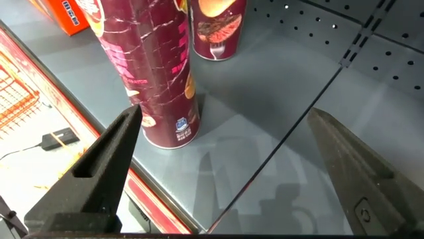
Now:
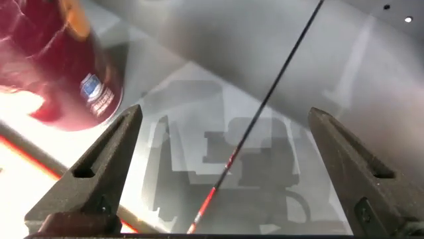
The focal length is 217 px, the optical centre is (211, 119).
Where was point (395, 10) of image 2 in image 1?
[403, 80]
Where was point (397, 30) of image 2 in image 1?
[411, 94]
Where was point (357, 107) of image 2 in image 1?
hidden
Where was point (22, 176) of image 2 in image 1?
hidden
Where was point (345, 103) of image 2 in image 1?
hidden
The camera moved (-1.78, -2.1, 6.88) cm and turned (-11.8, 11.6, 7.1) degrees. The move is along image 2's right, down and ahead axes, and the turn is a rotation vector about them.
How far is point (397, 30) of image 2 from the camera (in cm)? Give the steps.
In image 1: (411, 94)
Lens distortion: small
With the camera's turn undone = (411, 94) rotated by (11.8, -11.6, -7.1) degrees = (343, 34)
Disparity in x = 343 − 397 = -54 px
Pixels from centre = 343 − 211 = 132 px
Depth = (focal length × move right − pixels from centre × move ahead) / disparity = (217 × (-1.78) − 132 × 6.88) / (-54) = (-386.26 − 908.16) / (-54) = -1294.42 / (-54) = 24.0 cm
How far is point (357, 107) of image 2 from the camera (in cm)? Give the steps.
In image 1: hidden, so can't triangulate
Depth by eye ≈ 21.2 cm
